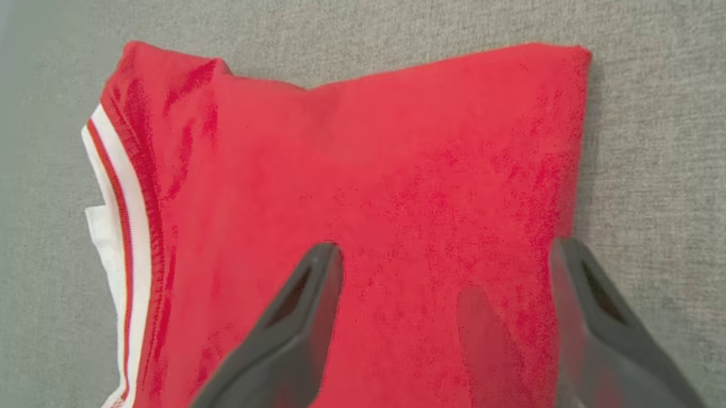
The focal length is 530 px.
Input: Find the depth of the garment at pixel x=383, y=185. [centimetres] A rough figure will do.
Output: 17 cm
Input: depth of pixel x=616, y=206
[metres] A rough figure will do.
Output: 0.14 m
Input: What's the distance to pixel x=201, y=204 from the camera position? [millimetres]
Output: 219 mm
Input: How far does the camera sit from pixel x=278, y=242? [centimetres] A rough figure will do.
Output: 19 cm
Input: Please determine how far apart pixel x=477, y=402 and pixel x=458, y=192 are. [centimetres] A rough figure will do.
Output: 6 cm
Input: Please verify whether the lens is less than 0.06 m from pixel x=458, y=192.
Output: No
